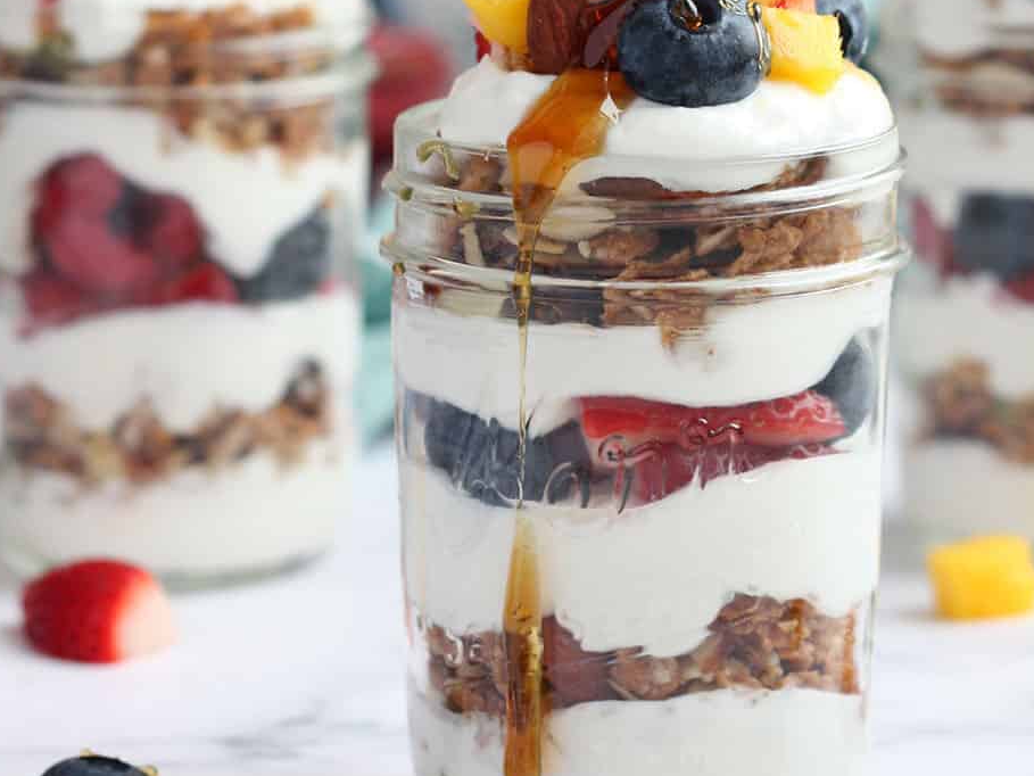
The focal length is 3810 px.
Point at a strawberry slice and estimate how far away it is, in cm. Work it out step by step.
Pixel: (708, 423)
Endpoints: (584, 428), (845, 421)
Span in the image = sqrt((845 - 584)^2 + (428 - 421)^2) = 261 px
True span: about 4.1 cm
Depth = focal length * true span / span in the image = 3810 * 4.1 / 261 = 59.9 cm
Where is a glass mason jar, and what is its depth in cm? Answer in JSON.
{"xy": [643, 501], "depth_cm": 59.5}
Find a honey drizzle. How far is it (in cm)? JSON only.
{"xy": [534, 196], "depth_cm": 59.2}
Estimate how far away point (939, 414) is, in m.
0.800
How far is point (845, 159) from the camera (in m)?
0.608
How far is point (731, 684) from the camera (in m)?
0.602
